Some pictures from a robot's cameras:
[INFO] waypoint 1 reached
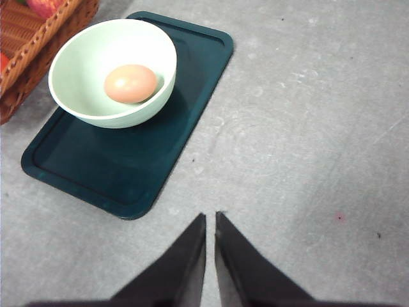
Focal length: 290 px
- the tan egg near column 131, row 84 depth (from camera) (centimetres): 31.4
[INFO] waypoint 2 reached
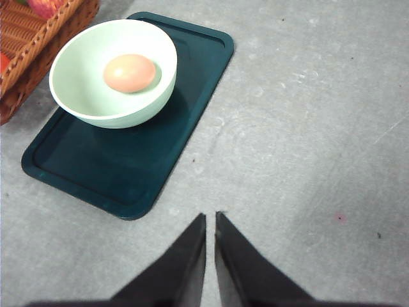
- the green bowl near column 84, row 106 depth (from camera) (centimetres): 31.8
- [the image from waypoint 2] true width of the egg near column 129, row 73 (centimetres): 6.0
